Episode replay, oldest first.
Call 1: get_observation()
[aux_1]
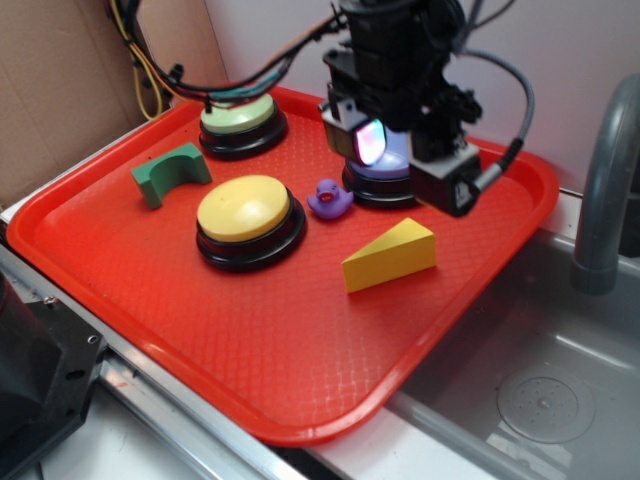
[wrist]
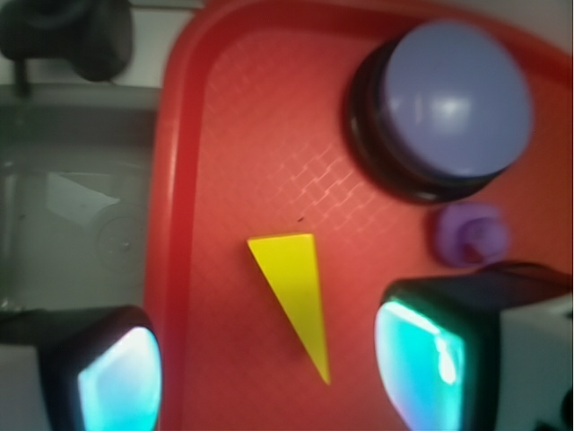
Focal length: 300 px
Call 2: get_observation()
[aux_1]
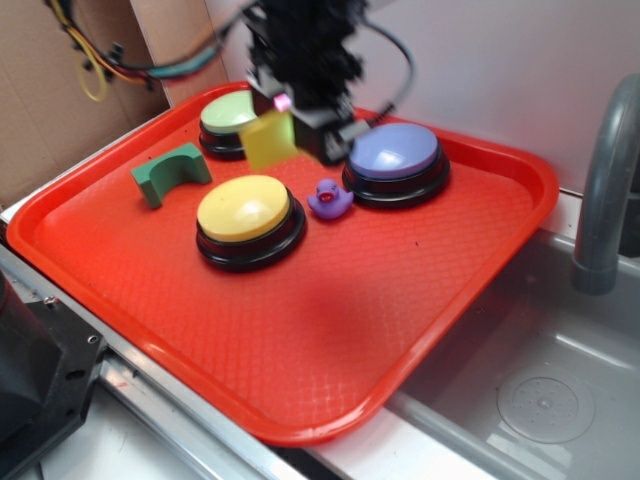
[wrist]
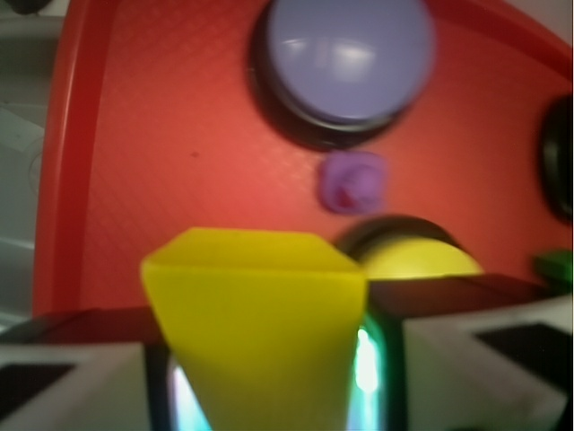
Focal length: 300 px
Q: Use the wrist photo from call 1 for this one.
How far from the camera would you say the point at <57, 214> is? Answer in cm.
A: 20 centimeters
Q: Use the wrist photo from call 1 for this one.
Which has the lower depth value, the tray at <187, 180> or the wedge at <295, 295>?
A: the wedge
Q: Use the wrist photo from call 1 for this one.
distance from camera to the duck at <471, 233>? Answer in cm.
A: 13 centimeters
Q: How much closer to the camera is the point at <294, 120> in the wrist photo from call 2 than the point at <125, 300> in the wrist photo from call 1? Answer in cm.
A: 7 centimeters
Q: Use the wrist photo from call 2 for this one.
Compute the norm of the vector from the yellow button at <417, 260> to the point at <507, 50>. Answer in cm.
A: 14 centimeters
